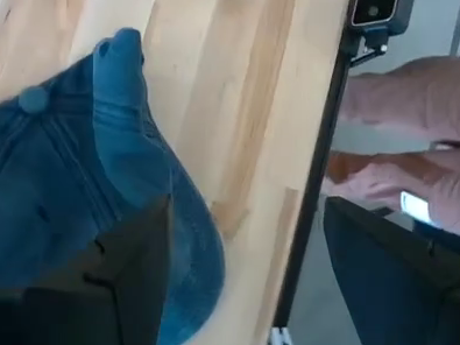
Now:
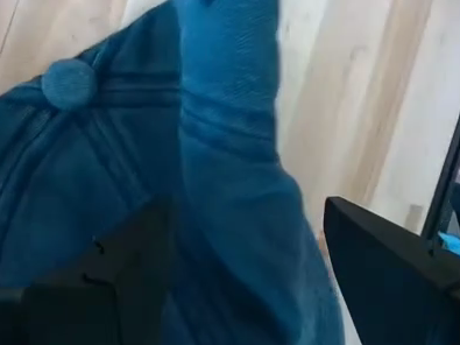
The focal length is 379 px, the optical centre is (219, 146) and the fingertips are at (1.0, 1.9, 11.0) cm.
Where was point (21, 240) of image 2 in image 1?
[5, 187]
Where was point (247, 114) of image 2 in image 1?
[121, 108]
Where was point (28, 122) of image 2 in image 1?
[10, 121]
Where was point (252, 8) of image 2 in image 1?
[122, 56]
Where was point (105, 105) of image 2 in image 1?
[55, 112]
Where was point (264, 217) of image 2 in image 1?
[138, 164]
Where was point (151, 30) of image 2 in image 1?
[82, 71]
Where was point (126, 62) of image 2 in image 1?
[68, 88]
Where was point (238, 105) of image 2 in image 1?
[117, 103]
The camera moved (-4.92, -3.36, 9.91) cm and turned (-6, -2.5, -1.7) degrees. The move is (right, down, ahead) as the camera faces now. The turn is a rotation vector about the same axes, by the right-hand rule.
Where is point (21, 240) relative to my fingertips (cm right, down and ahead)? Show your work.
In image 1: (5, 187)
Lens distortion: small
With the camera's turn undone = (5, 187) rotated by (6, 2.5, 1.7) degrees = (27, 141)
Parallax in y = 141 − 240 = -99 px
Pixels from centre = 141 − 146 = -5 px
Depth = (focal length × move down − pixels from centre × move ahead) ÷ parallax = (379 × (-3.36) − (-5) × 9.91) ÷ (-99) = (-1273.44 − (-49.55)) ÷ (-99) = -1223.89 ÷ (-99) = 12.4 cm
Right of the camera = (x − centre x) × depth ÷ focal length = (21 − 219) × 12.4 ÷ 379 = -6.5 cm
Down from the camera = (y − centre y) × depth ÷ focal length = (240 − 146) × 12.4 ÷ 379 = 3.1 cm
Offset = (right, down, depth) − fingertips = (-6.5, 3.1, 12.4) − (1.0, 1.9, 11.0) = (-7.5, 1.2, 1.4) cm
Between the fingers? no
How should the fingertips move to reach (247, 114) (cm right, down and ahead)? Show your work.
In image 1: (121, 108)
Lens distortion: small
With the camera's turn undone = (121, 108) rotated by (6, 2.5, 1.7) degrees = (139, 65)
Parallax in x = 139 − 247 = -108 px
Pixels from centre = 139 − 219 = -80 px
Depth = (focal length × move right − pixels from centre × move ahead) ÷ parallax = (379 × (-4.92) − (-80) × 9.91) ÷ (-108) = (-1864.68 − (-792.8)) ÷ (-108) = -1071.88 ÷ (-108) = 9.9 cm
Right of the camera = (x − centre x) × depth ÷ focal length = (247 − 219) × 9.9 ÷ 379 = 0.7 cm
Down from the camera = (y − centre y) × depth ÷ focal length = (114 − 146) × 9.9 ÷ 379 = -0.8 cm
Offset = (right, down, depth) − fingertips = (0.7, -0.8, 9.9) − (1.0, 1.9, 11.0) = (-0.3, -2.7, -1.1) cm
Between the fingers? no
